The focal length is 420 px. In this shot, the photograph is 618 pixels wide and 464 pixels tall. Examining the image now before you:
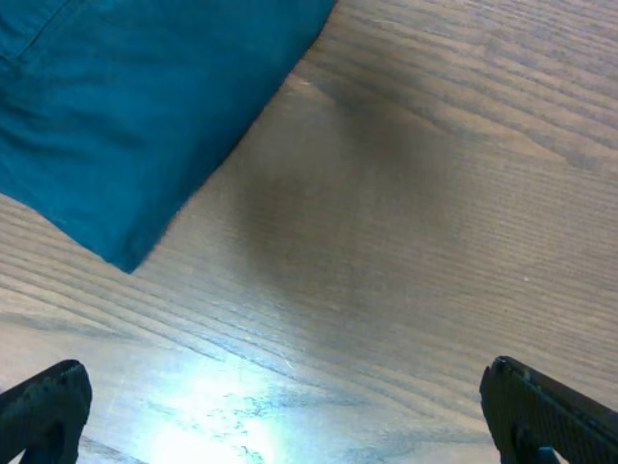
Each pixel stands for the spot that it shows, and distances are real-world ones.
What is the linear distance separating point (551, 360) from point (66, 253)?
317 millimetres

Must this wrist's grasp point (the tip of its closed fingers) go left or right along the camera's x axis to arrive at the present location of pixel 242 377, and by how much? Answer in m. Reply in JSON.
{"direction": "left", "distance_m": 0.035}

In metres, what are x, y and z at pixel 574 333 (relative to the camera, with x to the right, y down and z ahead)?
(0.169, 0.064, 0.273)

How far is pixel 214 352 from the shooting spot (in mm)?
257

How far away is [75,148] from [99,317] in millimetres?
106

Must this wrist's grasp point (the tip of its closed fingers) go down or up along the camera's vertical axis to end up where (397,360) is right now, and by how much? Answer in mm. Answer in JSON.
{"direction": "down", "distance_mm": 46}

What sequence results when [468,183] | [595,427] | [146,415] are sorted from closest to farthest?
[595,427], [146,415], [468,183]

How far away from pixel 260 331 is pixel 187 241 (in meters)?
0.075

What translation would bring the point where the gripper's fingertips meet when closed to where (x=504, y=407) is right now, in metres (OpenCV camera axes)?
(0.047, 0.003, -0.005)

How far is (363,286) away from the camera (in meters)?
0.269

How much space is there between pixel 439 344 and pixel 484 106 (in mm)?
165

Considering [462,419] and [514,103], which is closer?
[462,419]

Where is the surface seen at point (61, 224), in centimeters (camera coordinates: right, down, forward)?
(-13.8, -0.4, 22.4)

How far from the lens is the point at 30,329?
253 mm

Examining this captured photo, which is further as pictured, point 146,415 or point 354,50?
point 354,50

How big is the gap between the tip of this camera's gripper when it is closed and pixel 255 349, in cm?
17.1

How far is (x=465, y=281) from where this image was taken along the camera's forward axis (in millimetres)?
274

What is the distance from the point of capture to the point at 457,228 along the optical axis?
0.279 m

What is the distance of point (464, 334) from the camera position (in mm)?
268

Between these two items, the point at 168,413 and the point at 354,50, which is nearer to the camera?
the point at 168,413

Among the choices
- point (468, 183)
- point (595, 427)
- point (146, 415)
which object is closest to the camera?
point (595, 427)

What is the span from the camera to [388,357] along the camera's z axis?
26.3 cm

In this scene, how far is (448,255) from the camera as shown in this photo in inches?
10.86

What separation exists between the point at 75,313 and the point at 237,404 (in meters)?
0.117

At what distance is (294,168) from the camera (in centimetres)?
27.9

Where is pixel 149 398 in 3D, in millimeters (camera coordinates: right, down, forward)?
(-98, 102, 251)

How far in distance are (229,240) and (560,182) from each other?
225 millimetres
